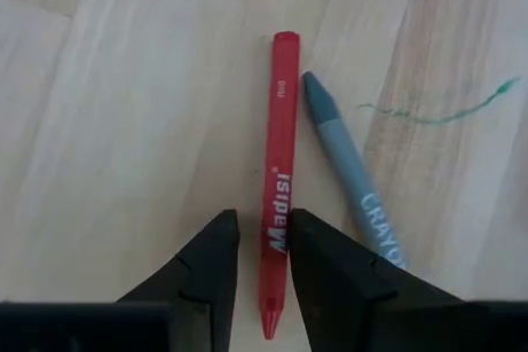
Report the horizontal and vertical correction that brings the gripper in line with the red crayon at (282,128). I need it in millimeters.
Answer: right by 6, then up by 30
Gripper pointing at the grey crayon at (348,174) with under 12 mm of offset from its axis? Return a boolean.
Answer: false
